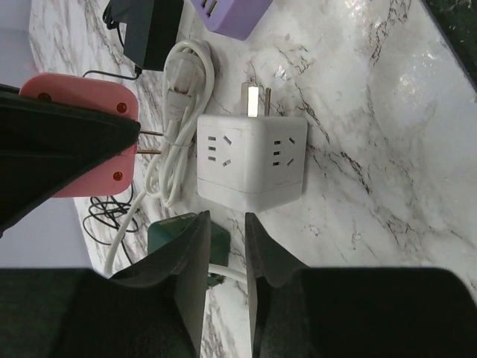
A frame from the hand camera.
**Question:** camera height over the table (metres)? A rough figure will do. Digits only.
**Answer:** 0.17

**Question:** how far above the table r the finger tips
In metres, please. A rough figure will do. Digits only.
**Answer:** 0.08

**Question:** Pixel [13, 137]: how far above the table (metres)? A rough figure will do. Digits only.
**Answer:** 0.15

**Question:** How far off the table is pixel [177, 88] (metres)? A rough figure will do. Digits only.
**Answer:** 0.04

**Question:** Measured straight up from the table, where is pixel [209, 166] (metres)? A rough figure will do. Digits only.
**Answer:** 0.06

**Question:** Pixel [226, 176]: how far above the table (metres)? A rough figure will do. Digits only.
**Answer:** 0.06

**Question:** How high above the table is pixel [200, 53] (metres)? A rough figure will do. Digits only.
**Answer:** 0.02

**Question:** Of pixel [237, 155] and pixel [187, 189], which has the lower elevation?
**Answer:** pixel [187, 189]

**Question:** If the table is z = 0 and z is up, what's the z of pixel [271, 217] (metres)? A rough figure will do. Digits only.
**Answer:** 0.00

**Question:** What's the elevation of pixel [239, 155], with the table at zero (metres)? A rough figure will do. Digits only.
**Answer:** 0.06

